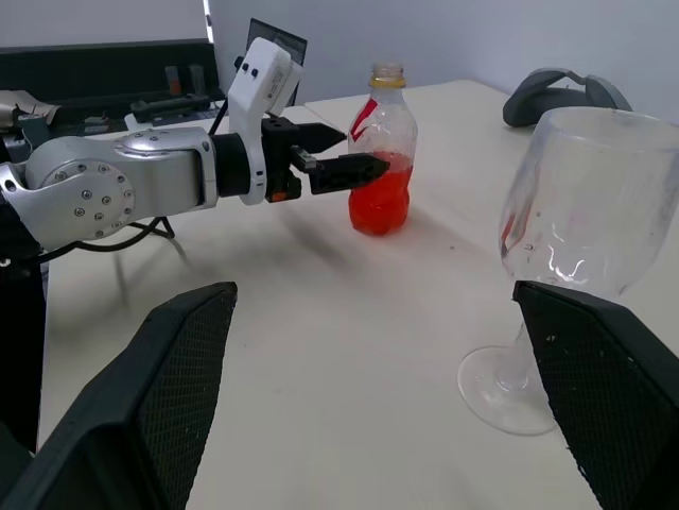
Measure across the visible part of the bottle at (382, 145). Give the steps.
True size ≈ 15.3 cm
Edge pixels: (382, 64), (382, 235)
Size in pixels = 235 − 64 = 171 px
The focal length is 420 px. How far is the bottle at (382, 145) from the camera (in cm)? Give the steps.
Distance from the camera = focal length × true size ÷ size in pixels = 420 × 15.3 ÷ 171 = 37.6 cm
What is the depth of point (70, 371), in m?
0.280
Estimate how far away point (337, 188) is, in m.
0.348
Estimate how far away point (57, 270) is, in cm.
35.8
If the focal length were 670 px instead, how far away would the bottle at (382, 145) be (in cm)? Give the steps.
Distance from the camera = focal length × true size ÷ size in pixels = 670 × 15.3 ÷ 171 = 59.9 cm
